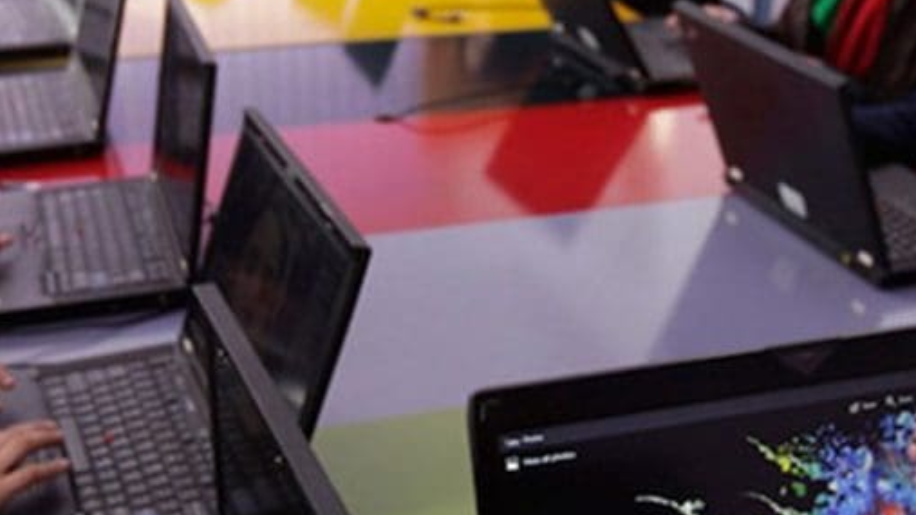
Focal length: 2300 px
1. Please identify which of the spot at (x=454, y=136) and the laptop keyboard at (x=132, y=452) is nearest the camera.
The laptop keyboard at (x=132, y=452) is closest.
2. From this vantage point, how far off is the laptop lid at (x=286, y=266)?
The laptop lid at (x=286, y=266) sits about 1.82m away.
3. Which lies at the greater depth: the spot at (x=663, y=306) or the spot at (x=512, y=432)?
It's the spot at (x=663, y=306).
